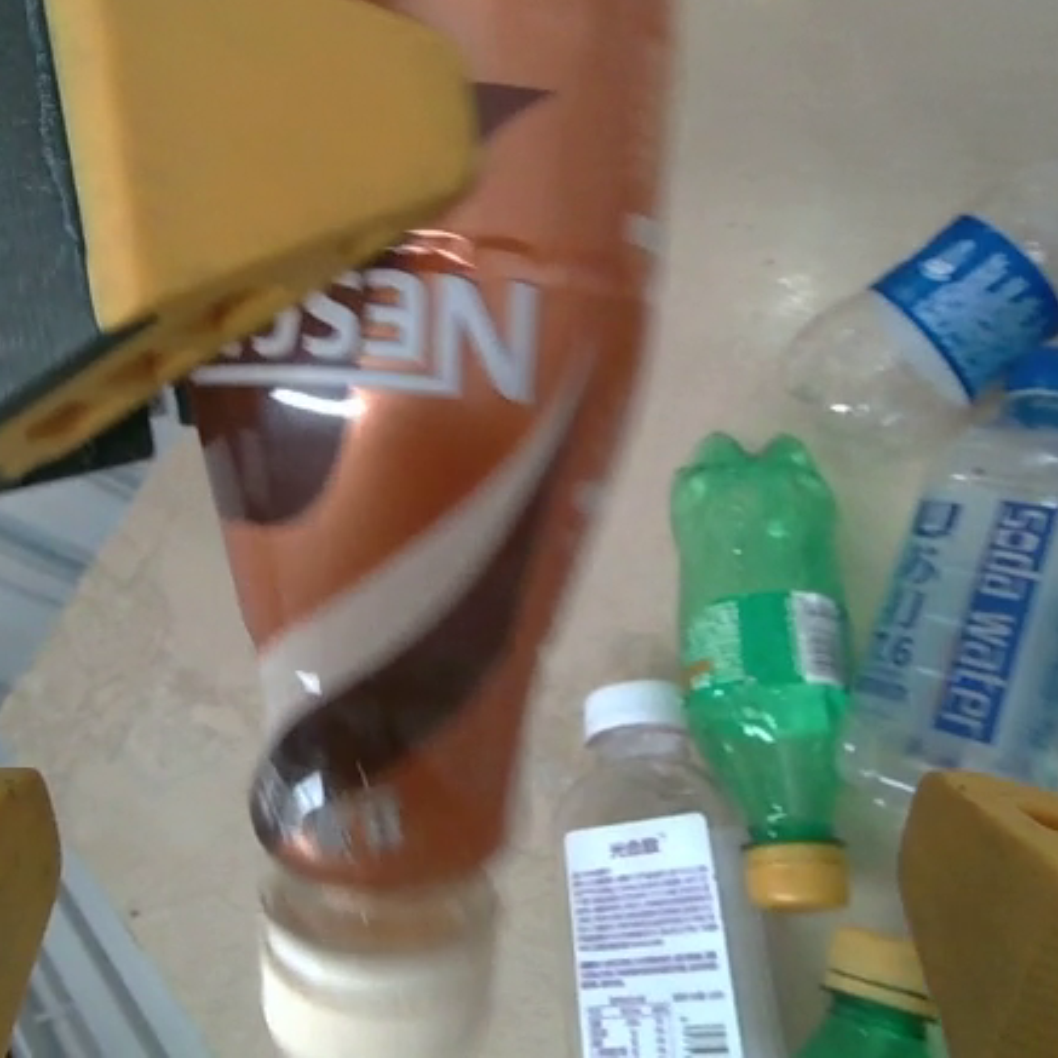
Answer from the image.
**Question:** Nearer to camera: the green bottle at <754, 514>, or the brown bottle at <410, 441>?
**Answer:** brown bottle

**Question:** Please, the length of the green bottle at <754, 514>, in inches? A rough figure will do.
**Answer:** 6

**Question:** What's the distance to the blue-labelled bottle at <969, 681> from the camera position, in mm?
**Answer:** 271

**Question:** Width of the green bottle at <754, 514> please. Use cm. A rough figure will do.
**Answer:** 5

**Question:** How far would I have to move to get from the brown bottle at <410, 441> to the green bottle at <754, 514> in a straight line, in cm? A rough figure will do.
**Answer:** 25

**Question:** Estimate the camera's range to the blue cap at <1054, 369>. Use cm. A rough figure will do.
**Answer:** 31

